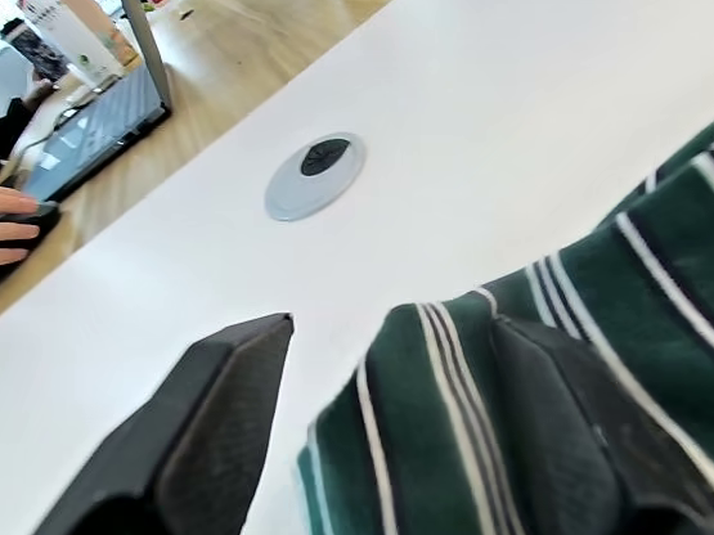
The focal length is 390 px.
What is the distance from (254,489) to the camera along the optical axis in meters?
0.08

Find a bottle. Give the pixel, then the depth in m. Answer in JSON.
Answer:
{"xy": [77, 26], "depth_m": 0.649}

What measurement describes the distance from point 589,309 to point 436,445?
1.91 inches

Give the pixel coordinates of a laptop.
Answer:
(88, 117)

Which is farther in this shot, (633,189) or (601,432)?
(633,189)

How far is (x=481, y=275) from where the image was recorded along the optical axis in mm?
125

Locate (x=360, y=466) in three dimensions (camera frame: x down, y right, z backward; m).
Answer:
(0.046, 0.001, -0.089)

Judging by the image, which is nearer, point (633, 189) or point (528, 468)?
point (528, 468)

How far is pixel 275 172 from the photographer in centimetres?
22.8

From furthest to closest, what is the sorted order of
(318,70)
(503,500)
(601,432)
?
(318,70)
(503,500)
(601,432)

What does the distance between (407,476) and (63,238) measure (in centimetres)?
39.8

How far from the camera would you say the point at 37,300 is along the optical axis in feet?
0.97

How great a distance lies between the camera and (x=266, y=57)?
1.259 ft

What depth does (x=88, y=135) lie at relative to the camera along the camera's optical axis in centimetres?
51.1

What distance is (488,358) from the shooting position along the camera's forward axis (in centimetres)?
9.3

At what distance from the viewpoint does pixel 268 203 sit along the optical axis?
0.703 feet

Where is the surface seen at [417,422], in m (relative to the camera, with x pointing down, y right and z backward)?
(0.036, 0.014, -0.089)

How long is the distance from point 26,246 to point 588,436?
47.8 cm

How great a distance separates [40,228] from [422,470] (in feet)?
1.47
